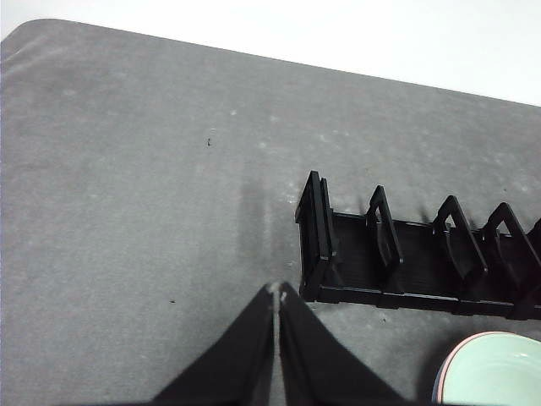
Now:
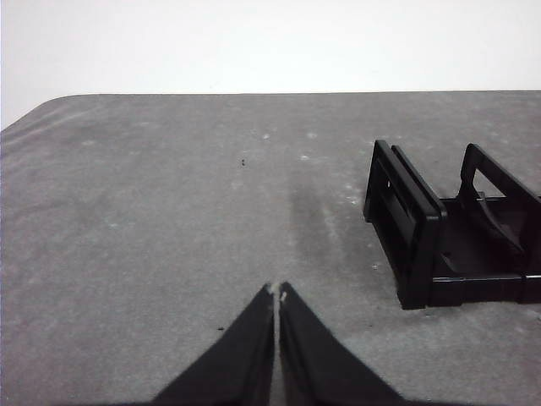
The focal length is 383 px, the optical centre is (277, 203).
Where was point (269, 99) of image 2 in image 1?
[244, 62]
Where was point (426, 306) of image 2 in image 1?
[315, 301]
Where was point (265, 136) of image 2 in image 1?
[233, 112]
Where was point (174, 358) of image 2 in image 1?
[138, 319]
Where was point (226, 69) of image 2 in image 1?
[207, 23]
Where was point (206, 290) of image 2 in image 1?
[165, 268]
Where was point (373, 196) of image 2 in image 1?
[302, 207]
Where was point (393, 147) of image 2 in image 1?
[321, 181]
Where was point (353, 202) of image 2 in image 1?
[290, 201]
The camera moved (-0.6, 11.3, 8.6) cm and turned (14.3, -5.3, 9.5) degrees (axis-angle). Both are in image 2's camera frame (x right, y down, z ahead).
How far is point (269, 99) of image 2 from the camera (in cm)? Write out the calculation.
Match in image 1: (244, 62)
Lens distortion: small
With the camera's turn undone = (244, 62) rotated by (-14.3, 5.3, -9.5) degrees = (267, 167)
Parallax in y = 167 - 99 = 68 px
Pixels from centre = 167 - 203 = -36 px
Depth = (focal length * move down - pixels from centre * move ahead) / parallax = (383 * 11.3 - (-36) * 8.6) / 68 = (4327.9 - (-309.6)) / 68 = 4637.5 / 68 = 68.2 cm
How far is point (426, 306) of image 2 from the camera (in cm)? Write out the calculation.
Match in image 1: (315, 301)
Lens distortion: small
With the camera's turn undone = (315, 301) rotated by (-14.3, 5.3, -9.5) degrees = (383, 402)
Parallax in y = 402 - 306 = 96 px
Pixels from centre = 402 - 203 = 199 px
Depth = (focal length * move down - pixels from centre * move ahead) / parallax = (383 * 11.3 - 199 * 8.6) / 96 = (4327.9 - 1711.4) / 96 = 2616.5 / 96 = 27.3 cm
